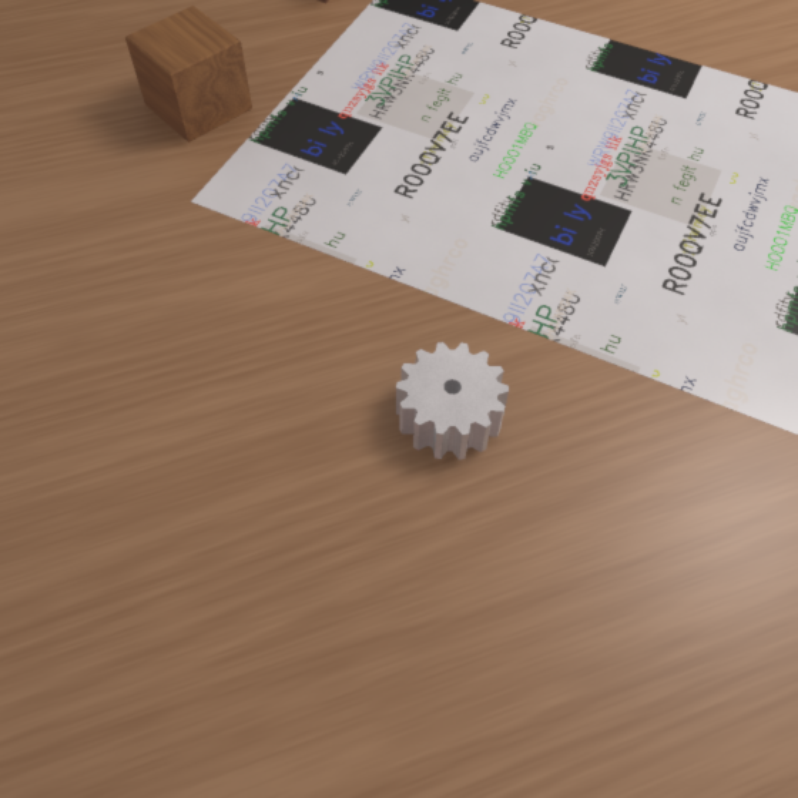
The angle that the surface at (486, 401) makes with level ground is 0°.
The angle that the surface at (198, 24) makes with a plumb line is 90°.
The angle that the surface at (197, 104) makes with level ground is 90°.
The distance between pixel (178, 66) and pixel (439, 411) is 21 cm.
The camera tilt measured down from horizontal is 57°.
